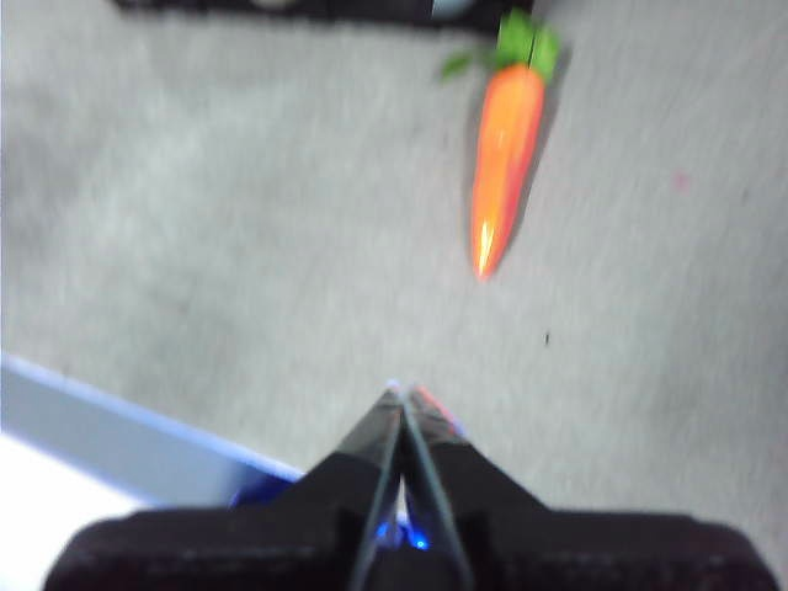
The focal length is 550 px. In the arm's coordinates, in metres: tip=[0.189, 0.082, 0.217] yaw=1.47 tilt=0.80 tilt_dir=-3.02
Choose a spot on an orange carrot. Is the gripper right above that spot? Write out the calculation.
Orange carrot: at (504, 143)
Spot straight below the gripper: (476, 480)
Error right in the image: about 0.028 m
Error up in the image: about 0.199 m
Image right, in the arm's axes = (cos(yaw), sin(yaw)) = (cos(1.47), sin(1.47)) = (0.101, 0.995)
Image up, in the arm's axes = (-sin(yaw), cos(yaw)) = (-0.995, 0.101)
Move = error right * image right + error up * image up = 0.028 * (0.101, 0.995) + 0.199 * (-0.995, 0.101) = (-0.195, 0.048) m
Target = tip + move = (0.189, 0.082) + (-0.195, 0.048) = (-0.006, 0.130) m
Length of the move = sqrt((-0.195)^2 + 0.048^2) = 0.201 m
Lined up (within 0.02 m)? 0.201 >= 0.02, so no
